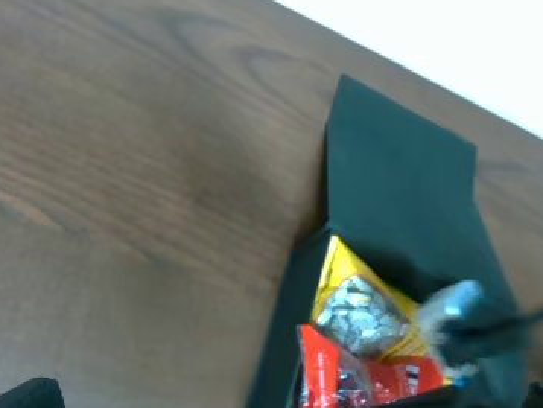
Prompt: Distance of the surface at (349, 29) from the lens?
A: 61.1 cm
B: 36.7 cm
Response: A: 61.1 cm

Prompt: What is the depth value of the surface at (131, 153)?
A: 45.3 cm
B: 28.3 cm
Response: A: 45.3 cm

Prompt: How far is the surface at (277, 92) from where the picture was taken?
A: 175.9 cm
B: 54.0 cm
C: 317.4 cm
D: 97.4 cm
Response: B: 54.0 cm

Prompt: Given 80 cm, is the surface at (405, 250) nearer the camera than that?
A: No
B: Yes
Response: B: Yes

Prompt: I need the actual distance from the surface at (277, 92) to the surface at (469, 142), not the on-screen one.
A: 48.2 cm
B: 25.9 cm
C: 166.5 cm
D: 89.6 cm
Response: B: 25.9 cm

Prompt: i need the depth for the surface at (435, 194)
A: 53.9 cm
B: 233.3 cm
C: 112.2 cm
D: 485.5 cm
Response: A: 53.9 cm

